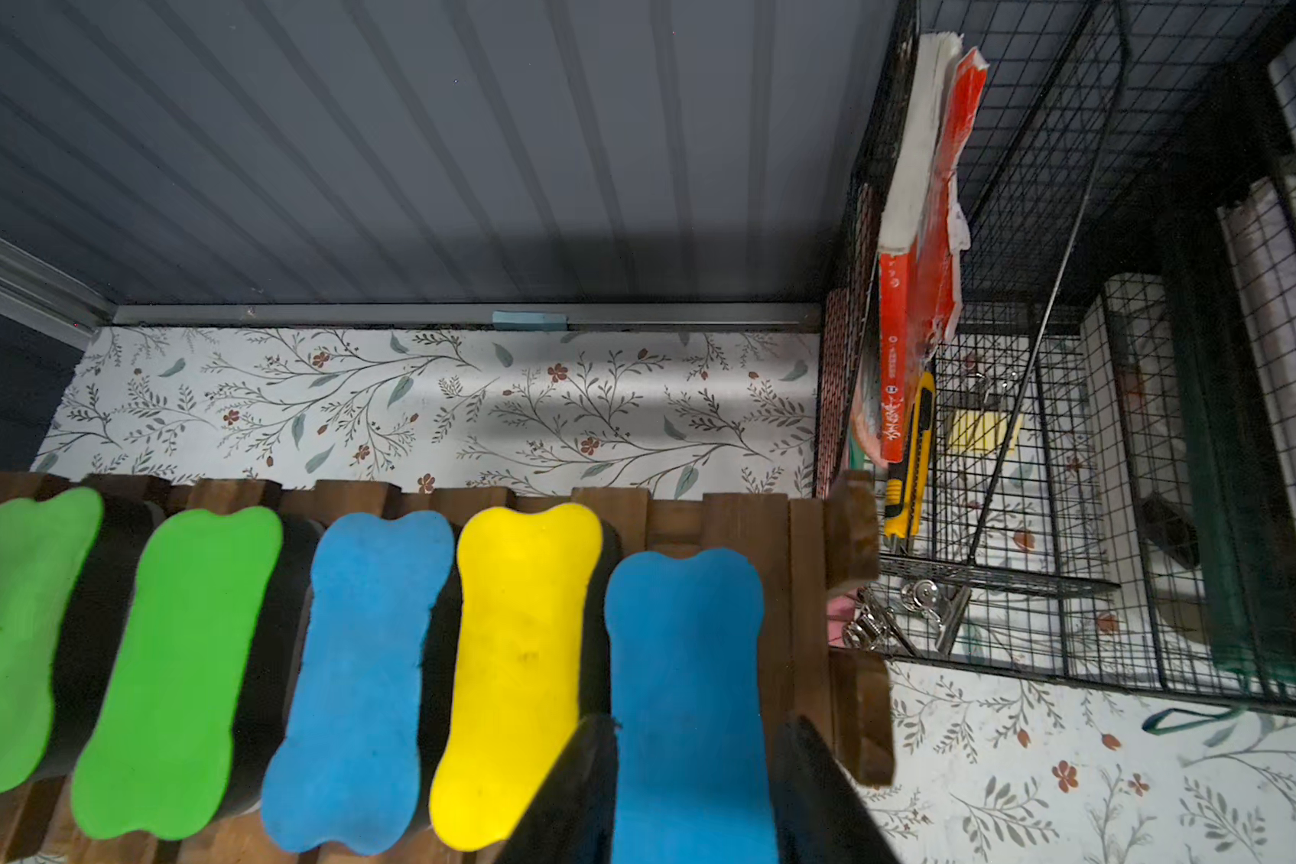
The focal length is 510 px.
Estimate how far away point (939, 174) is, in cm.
29.4
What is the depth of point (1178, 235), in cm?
33.6
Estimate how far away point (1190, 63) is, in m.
0.28
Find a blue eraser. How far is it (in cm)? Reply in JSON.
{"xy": [342, 781], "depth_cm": 11.7}
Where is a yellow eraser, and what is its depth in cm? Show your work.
Pixel: (525, 559)
Opposite edges: (456, 670), (580, 684)
Span in the image = √((580 − 456)² + (684 − 670)²) = 125 px
Physical span ≈ 3.0 cm
Depth = focal length × physical span ÷ span in the image = 510 × 3.0 ÷ 125 = 12.2 cm
